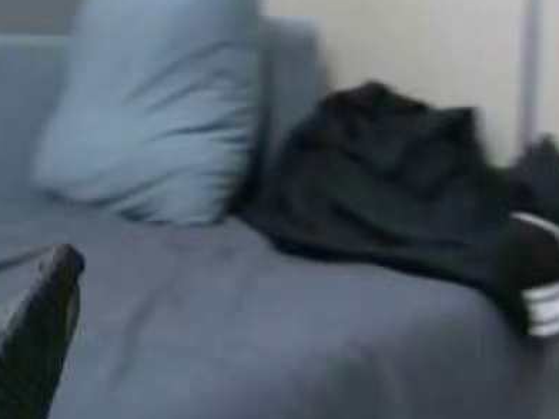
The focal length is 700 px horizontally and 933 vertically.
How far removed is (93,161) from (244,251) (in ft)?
1.501

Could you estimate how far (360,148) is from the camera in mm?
1078

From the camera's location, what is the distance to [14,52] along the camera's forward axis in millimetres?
1615

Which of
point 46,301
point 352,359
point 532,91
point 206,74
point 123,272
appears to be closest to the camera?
point 46,301

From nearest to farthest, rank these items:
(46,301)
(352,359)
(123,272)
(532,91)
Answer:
1. (46,301)
2. (352,359)
3. (123,272)
4. (532,91)

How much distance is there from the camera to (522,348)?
0.813 meters

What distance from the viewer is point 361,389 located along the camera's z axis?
63.8 cm

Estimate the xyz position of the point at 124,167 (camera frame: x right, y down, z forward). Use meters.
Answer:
(-0.267, -0.052, 1.244)

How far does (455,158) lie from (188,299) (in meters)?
0.452

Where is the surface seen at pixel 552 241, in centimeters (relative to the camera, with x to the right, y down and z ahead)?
(36.3, 3.2, 90.2)

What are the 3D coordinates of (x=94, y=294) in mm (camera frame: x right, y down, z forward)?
(-203, 72, 781)

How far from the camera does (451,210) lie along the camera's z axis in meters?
0.929

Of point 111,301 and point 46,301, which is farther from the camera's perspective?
point 111,301

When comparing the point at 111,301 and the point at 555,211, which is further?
the point at 555,211

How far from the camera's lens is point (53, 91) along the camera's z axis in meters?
1.655

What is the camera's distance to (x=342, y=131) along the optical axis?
1.130 m

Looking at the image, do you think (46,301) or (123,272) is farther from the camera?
(123,272)

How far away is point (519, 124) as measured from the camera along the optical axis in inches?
40.72

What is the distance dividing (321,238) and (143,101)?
481 millimetres

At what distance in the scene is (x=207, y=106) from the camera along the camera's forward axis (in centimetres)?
122.1

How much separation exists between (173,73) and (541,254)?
0.683m

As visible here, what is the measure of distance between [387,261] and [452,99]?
0.349 meters

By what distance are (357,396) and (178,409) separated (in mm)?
176
